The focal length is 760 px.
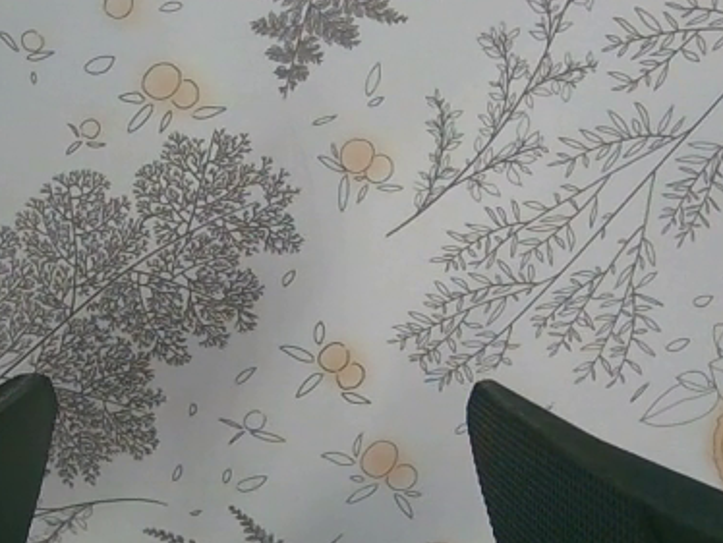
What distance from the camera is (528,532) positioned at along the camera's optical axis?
0.382 ft

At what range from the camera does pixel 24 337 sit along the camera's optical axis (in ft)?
0.708

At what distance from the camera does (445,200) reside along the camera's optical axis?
0.758 ft

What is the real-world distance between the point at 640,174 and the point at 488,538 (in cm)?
12.4

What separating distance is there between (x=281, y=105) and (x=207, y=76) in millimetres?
22

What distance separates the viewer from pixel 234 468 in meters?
0.233

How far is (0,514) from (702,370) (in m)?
0.216

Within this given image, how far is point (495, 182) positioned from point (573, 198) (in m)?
0.024

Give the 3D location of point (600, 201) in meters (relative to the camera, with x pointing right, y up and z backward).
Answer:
(0.071, 0.021, -0.239)

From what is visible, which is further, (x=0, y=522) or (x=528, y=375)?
(x=528, y=375)

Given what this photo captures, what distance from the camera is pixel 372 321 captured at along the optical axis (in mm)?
233

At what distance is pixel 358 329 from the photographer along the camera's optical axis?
23.3 cm

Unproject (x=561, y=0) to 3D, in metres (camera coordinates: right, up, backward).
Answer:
(0.056, 0.077, -0.228)

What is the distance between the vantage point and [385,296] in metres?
0.233

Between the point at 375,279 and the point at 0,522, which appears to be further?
the point at 375,279

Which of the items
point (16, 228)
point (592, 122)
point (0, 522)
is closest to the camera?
point (0, 522)

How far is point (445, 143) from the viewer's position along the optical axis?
0.228m

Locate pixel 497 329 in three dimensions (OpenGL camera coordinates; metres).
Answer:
(0.041, -0.018, -0.240)

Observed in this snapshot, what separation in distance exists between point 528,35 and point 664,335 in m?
0.102

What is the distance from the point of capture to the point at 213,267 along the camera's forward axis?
0.729ft

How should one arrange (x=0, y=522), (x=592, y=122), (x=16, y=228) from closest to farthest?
(x=0, y=522), (x=16, y=228), (x=592, y=122)

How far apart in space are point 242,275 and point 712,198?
0.144 m
